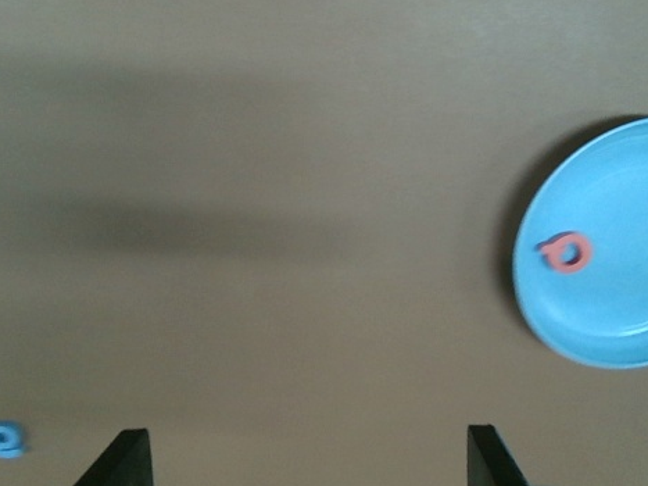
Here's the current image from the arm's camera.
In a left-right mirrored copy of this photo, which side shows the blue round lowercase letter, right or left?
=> Right
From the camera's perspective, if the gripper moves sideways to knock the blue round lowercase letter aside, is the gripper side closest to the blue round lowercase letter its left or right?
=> Left
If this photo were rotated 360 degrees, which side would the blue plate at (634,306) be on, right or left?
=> Right
